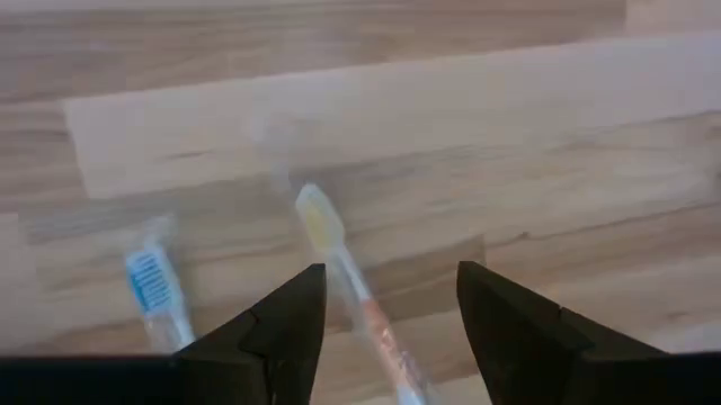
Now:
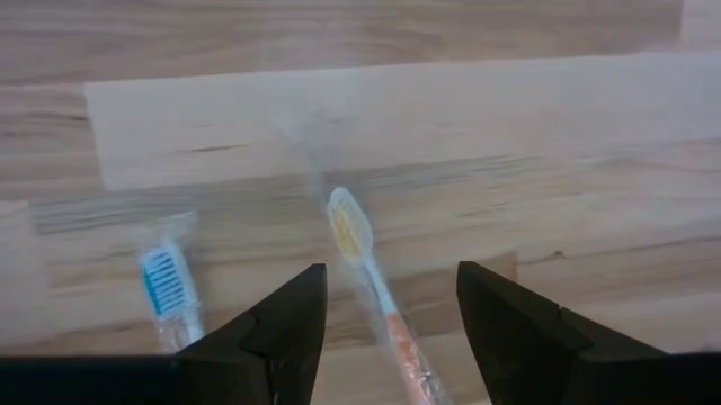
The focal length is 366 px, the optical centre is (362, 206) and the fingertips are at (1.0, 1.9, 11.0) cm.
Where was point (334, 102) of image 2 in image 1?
[298, 105]
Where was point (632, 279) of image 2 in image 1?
[595, 256]
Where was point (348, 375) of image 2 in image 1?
[328, 360]
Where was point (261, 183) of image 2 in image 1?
[235, 184]
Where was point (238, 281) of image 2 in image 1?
[221, 277]
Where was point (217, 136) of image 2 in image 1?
[191, 143]
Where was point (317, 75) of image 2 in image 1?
[281, 81]
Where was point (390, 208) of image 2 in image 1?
[359, 200]
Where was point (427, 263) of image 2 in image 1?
[397, 251]
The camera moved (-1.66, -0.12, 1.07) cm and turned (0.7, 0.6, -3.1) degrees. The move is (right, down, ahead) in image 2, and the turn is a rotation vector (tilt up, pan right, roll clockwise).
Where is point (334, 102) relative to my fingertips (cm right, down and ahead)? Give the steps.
Match in image 1: (298, 105)
Lens distortion: small
Corrected for the turn = (298, 105) rotated by (-0.7, -0.6, 3.1) degrees = (300, 106)
Parallax in x = 300 - 334 = -34 px
Pixels from centre = 300 - 362 = -62 px
Depth = (focal length · move right - pixels from centre · move ahead) / parallax = (366 · (-1.66) - (-62) · 1.07) / (-34) = (-607.56 - (-66.34)) / (-34) = -541.22 / (-34) = 15.9 cm
Right of the camera = (x - centre x) · depth / focal length = (334 - 362) · 15.9 / 366 = -1.2 cm
Down from the camera = (y - centre y) · depth / focal length = (102 - 206) · 15.9 / 366 = -4.5 cm
From the fingertips = (right, down, depth) - fingertips = (-1.2, -4.5, 15.9) - (1.0, 1.9, 11.0) = (-2.2, -6.4, 4.9) cm
Between the fingers? no
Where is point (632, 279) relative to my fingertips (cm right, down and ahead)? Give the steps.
Match in image 1: (595, 256)
Lens distortion: small
Corrected for the turn = (595, 256) rotated by (-0.7, -0.6, 3.1) degrees = (587, 273)
Parallax in x = 587 - 632 = -45 px
Pixels from centre = 587 - 362 = 225 px
Depth = (focal length · move right - pixels from centre · move ahead) / parallax = (366 · (-1.66) - 225 · 1.07) / (-45) = (-607.56 - 240.75) / (-45) = -848.31 / (-45) = 18.9 cm
Right of the camera ≈ 14.1 cm
Down from the camera ≈ 3.9 cm
From the fingertips = (right, down, depth) - fingertips = (14.1, 3.9, 18.9) - (1.0, 1.9, 11.0) = (13.1, 2.0, 7.9) cm
Between the fingers? no
